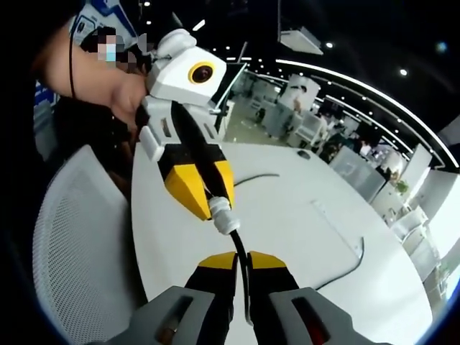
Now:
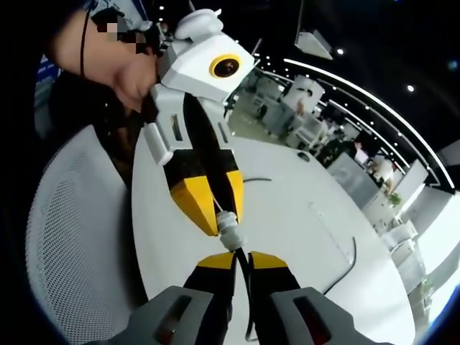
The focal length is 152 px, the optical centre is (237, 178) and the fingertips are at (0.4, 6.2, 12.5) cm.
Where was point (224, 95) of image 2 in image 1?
[206, 99]
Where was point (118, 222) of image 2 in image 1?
[120, 232]
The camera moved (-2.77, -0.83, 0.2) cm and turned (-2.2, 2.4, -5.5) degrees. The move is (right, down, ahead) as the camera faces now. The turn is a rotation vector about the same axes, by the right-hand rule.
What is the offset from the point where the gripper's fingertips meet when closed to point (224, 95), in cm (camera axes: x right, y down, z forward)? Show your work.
Match in image 1: (206, 99)
Lens distortion: too large to triangulate
Estimated depth ≈ 13.6 cm
Right of the camera ≈ -1.3 cm
Down from the camera ≈ -8.4 cm
From the fingertips = (right, down, depth) − fingertips = (-1.3, -8.4, 13.6) − (0.4, 6.2, 12.5) = (-1.7, -14.6, 1.1) cm
Would closing now pinch that exact spot? no
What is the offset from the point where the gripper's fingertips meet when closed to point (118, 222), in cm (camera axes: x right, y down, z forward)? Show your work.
Match in image 1: (120, 232)
Lens distortion: too large to triangulate
Estimated depth ≈ 23.1 cm
Right of the camera ≈ -24.1 cm
Down from the camera ≈ 8.9 cm
From the fingertips = (right, down, depth) − fingertips = (-24.1, 8.9, 23.1) − (0.4, 6.2, 12.5) = (-24.5, 2.7, 10.6) cm
Would closing now pinch that exact spot? no
